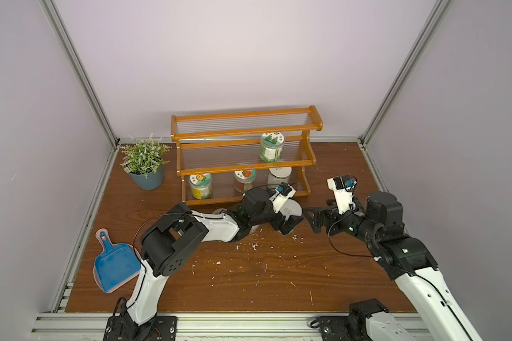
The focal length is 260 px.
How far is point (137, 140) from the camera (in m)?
0.990
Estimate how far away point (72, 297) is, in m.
0.823
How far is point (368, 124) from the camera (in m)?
1.195
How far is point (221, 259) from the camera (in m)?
0.879
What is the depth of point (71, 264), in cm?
93.3
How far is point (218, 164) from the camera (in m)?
0.922
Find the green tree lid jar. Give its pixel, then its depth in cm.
(270, 148), 90.4 cm
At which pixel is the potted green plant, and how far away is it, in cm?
(144, 161), 96.5 cm
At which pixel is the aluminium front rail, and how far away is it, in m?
(253, 331), 0.766 m
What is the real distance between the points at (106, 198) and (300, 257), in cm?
76.5
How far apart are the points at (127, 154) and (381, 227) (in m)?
0.803
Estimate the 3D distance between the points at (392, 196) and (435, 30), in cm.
66.6
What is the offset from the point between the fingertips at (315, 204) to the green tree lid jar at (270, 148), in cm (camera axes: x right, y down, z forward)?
-9.9, -16.9, 15.8
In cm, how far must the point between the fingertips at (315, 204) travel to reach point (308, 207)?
6.3
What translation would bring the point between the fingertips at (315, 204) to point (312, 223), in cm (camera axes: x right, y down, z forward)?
-3.2, 3.9, -6.7
